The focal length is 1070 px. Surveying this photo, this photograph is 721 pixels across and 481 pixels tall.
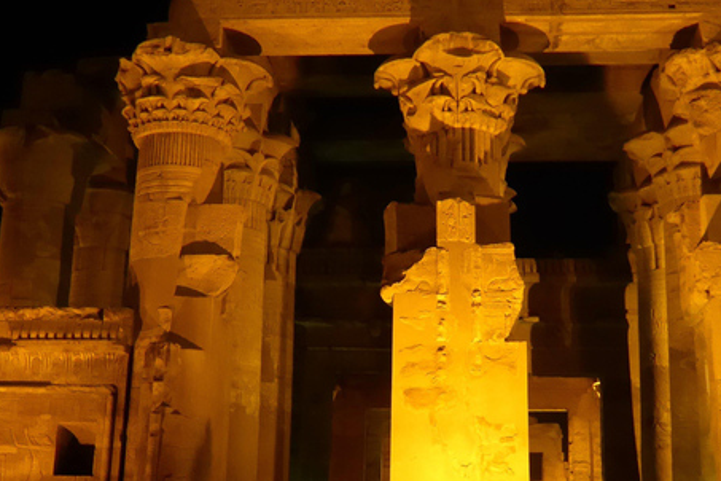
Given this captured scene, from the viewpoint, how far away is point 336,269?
70.0ft

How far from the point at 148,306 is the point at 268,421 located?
14.5 feet

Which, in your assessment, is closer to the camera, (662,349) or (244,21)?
(244,21)

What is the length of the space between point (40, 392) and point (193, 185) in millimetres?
3090

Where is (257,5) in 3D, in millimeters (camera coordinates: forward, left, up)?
(13719, 1338, 3033)

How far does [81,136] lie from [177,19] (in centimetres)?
345

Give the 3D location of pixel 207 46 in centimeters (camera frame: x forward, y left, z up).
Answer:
(1335, 192, 243)

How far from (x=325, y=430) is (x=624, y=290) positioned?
6.29 metres

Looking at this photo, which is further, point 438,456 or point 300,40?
point 300,40

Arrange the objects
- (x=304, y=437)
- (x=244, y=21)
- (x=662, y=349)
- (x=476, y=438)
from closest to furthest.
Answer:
1. (x=476, y=438)
2. (x=244, y=21)
3. (x=662, y=349)
4. (x=304, y=437)

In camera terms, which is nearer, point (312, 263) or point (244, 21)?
point (244, 21)

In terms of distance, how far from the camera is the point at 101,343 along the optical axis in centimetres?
1288

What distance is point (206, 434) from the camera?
12410 millimetres

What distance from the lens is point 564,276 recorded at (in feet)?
67.7

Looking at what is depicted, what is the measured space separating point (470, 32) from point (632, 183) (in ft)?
18.0

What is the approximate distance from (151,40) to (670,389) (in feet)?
27.8

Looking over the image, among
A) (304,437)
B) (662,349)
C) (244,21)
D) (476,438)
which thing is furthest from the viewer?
(304,437)

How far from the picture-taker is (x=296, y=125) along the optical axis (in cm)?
1835

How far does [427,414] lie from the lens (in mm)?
11675

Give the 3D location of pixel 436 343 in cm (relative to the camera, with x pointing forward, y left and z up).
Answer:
(1181, -84, -113)

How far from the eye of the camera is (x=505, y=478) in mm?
11437

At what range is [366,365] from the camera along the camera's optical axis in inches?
822

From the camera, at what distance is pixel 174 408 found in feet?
40.1
